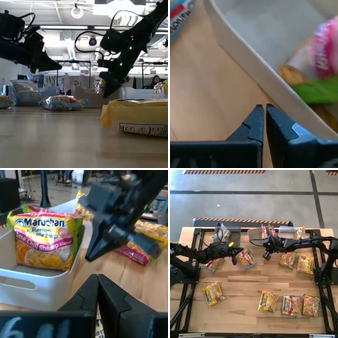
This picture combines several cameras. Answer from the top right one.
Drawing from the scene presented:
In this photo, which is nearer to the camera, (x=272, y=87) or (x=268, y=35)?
(x=272, y=87)

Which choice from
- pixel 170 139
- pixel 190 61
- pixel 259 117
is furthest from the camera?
pixel 190 61

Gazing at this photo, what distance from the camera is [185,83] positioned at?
0.145 meters

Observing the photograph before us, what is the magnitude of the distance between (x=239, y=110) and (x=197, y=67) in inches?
2.36

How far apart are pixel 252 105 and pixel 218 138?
4.4 cm

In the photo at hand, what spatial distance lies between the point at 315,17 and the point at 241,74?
0.390 ft

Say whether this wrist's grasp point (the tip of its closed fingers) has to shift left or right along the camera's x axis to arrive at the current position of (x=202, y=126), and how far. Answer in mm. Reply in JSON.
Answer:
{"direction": "left", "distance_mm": 57}

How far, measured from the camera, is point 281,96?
0.451 feet

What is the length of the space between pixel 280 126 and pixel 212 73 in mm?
104

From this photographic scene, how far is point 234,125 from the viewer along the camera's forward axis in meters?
0.143

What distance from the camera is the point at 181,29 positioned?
0.517 ft

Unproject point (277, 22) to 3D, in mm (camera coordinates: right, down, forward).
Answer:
(27, -72, 177)

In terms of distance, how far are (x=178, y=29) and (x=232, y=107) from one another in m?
0.095

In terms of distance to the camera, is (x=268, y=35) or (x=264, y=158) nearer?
(x=264, y=158)

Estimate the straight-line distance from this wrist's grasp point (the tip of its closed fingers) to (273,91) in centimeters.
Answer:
3.7

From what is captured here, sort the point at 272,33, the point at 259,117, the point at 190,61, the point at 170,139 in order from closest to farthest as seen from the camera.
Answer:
the point at 259,117, the point at 170,139, the point at 190,61, the point at 272,33

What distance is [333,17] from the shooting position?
185 mm

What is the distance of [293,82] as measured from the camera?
0.122 meters

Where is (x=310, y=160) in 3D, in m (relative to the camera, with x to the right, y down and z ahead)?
(0.015, 0.021, 0.041)

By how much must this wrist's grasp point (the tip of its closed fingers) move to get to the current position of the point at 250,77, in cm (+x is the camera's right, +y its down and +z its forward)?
(-1.2, -2.6, 4.9)

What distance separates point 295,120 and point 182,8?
0.508 ft

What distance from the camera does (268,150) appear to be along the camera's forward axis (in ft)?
0.471

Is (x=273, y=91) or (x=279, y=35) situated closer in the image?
(x=273, y=91)

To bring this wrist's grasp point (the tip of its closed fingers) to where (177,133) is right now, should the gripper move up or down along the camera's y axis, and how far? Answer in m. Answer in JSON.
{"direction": "down", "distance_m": 0.025}

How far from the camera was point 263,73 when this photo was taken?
0.137m

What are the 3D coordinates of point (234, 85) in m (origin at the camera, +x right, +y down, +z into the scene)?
(-0.020, 0.002, 0.153)

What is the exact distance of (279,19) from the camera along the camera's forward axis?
0.179m
